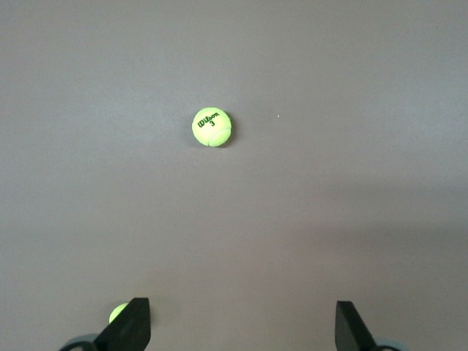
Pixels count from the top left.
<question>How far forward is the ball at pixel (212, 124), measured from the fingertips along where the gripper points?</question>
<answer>Looks like 0.388m.</answer>
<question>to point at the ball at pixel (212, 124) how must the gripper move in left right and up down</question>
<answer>You'd go 0.076m left and 0.156m up.</answer>
